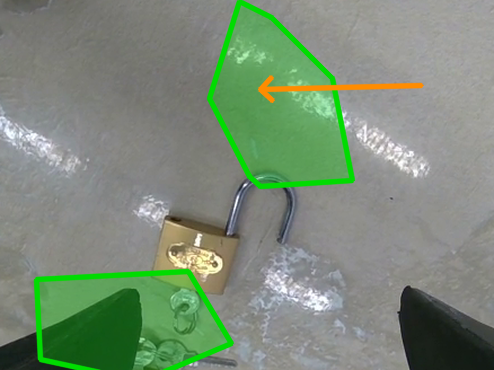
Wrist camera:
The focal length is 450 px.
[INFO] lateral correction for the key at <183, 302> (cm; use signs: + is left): +4.5
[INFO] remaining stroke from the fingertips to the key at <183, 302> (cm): 4.2
